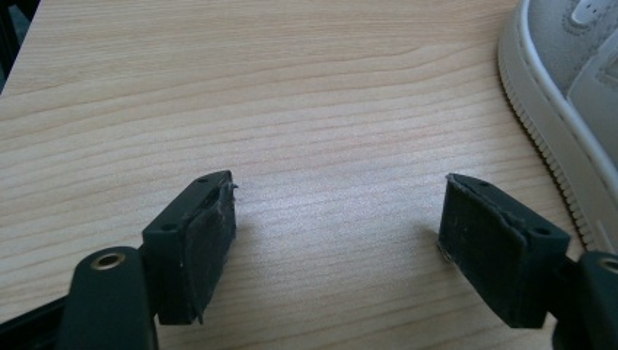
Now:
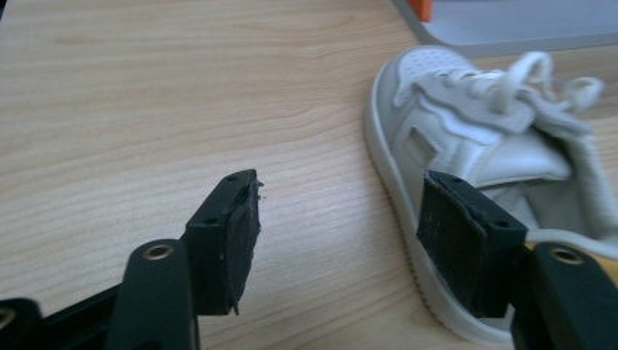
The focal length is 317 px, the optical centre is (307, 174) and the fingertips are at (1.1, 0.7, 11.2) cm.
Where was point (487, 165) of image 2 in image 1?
out of view
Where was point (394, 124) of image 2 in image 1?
[575, 50]
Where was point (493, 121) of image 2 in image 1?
out of view
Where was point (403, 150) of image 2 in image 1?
[600, 85]
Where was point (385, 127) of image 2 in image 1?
[550, 60]
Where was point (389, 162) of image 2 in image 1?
[562, 108]
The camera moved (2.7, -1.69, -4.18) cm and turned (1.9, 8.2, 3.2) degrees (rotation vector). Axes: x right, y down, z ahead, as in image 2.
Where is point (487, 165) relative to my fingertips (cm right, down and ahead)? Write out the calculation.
Same point in image 1: out of view, so can't triangulate
Depth ≈ 12.1 cm
Right of the camera = (x - centre x) · depth / focal length = (487 - 307) · 12.1 / 317 = 6.9 cm
Down from the camera = (y - centre y) · depth / focal length = (165 - 174) · 12.1 / 317 = -0.3 cm
Offset = (right, down, depth) - fingertips = (6.9, -0.3, 12.1) - (1.1, 0.7, 11.2) = (5.8, -1.0, 0.9) cm
Between the fingers? no
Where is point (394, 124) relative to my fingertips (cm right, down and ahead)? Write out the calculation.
Same point in image 1: (575, 50)
Lens distortion: small
Without the rotation = (575, 50) rotated by (-1.9, -8.2, -3.2) degrees = (497, 61)
Parallax in x = 497 - 394 = 103 px
Pixels from centre = 497 - 307 = 190 px
Depth = (focal length · move right - pixels from centre · move ahead) / parallax = (317 · 2.7 - 190 · (-4.18)) / 103 = (855.9 - (-794.2)) / 103 = 1650.1 / 103 = 16.0 cm
Right of the camera = (x - centre x) · depth / focal length = (394 - 307) · 16.0 / 317 = 4.4 cm
Down from the camera = (y - centre y) · depth / focal length = (124 - 174) · 16.0 / 317 = -2.5 cm
Offset = (right, down, depth) - fingertips = (4.4, -2.5, 16.0) - (1.1, 0.7, 11.2) = (3.3, -3.2, 4.8) cm
Between the fingers? no
